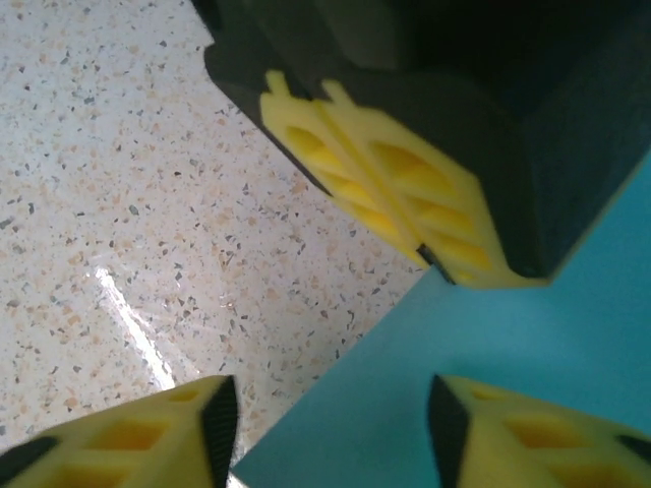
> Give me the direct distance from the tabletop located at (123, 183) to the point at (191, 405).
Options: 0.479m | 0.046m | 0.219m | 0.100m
0.100m
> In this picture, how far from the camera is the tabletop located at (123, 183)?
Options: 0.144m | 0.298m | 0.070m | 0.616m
0.144m
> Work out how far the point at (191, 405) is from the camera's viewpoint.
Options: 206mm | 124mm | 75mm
75mm
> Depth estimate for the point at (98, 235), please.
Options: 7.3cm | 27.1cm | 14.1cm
14.1cm
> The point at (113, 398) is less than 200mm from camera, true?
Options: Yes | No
Yes
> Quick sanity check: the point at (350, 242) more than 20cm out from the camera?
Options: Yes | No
No
